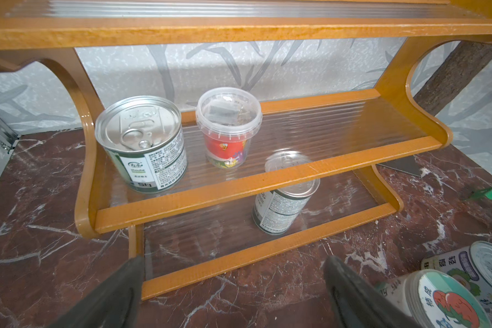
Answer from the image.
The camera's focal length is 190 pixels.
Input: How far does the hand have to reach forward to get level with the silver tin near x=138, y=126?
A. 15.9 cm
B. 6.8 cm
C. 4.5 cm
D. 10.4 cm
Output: D
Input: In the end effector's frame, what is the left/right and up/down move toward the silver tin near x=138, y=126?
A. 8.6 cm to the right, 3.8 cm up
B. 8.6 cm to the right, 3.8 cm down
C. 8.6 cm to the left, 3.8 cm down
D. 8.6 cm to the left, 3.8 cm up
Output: D
